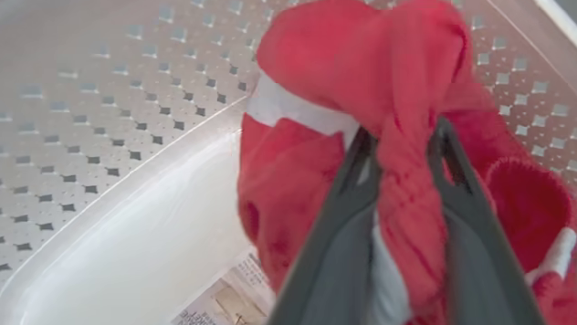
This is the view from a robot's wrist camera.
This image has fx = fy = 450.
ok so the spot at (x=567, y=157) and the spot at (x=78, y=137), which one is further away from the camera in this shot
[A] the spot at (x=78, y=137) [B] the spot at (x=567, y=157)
A
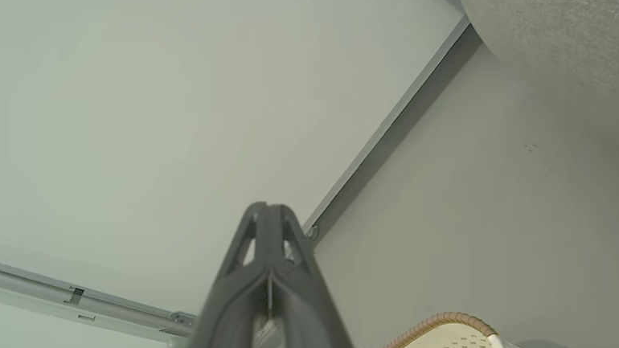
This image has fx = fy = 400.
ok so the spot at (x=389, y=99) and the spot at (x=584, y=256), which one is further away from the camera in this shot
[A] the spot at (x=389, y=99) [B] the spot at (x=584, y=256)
A
